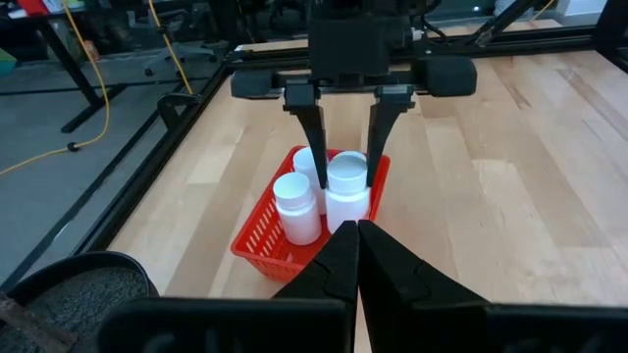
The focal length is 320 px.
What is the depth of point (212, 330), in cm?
3.6
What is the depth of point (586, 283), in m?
0.274
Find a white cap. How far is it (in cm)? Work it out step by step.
Location: (347, 167)
Endpoints: (328, 174), (366, 174)
Span in pixels = 366 − 328 = 38 px
Physical span ≈ 3.3 cm
Distance from the camera = focal length × physical span ÷ span in pixels = 320 × 3.3 ÷ 38 = 27.8 cm
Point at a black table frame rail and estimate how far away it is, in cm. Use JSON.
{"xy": [601, 37], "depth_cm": 56.8}
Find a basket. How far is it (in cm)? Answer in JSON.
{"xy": [280, 250], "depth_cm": 33.6}
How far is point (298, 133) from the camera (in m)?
0.500
